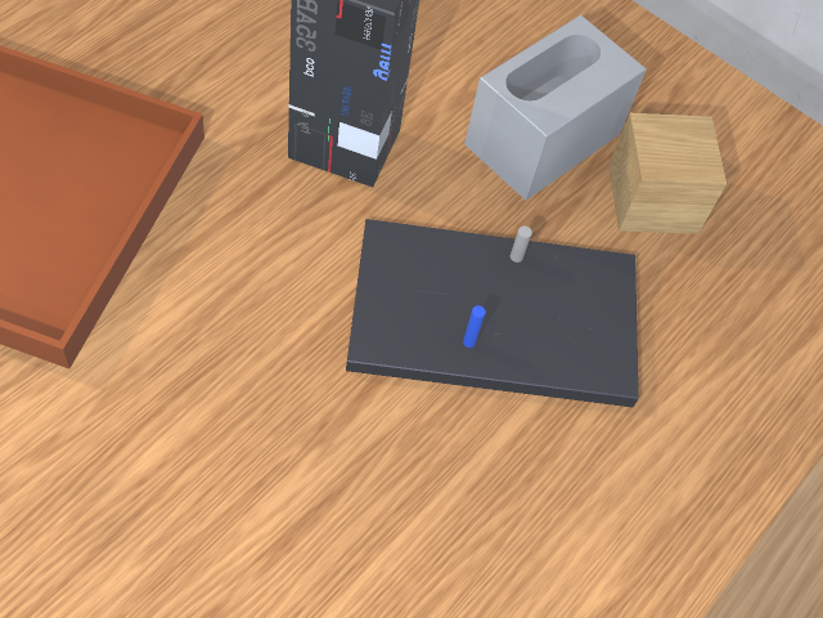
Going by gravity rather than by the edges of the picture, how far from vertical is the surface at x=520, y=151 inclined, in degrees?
0
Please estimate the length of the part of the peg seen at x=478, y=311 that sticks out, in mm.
30
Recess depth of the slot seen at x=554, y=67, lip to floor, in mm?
32
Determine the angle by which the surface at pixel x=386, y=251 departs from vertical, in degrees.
90
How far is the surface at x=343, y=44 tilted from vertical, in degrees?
0
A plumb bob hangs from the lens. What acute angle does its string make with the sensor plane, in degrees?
58
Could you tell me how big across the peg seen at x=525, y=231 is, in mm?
7
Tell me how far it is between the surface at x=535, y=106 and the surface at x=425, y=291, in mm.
113
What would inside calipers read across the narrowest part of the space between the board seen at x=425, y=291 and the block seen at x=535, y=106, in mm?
34
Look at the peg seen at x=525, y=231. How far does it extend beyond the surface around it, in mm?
23
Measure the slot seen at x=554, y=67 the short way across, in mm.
23
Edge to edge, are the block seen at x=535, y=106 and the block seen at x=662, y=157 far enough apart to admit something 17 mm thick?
No.
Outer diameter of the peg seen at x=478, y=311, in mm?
6
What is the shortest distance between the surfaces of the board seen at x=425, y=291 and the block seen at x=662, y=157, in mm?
21
